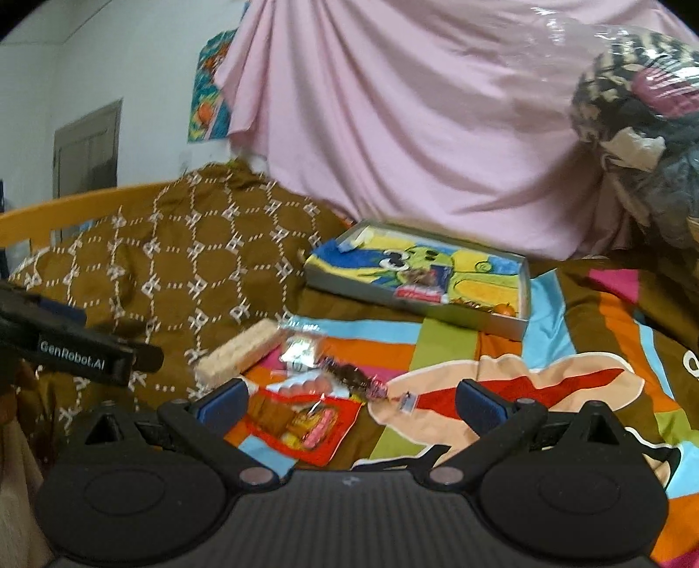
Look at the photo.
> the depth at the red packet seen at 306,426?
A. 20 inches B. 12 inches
B.
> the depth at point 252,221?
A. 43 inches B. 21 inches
B.
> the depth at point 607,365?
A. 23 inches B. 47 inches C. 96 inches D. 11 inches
D.
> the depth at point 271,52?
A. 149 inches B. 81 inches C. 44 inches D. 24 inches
D.
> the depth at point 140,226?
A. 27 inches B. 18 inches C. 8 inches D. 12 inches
B.
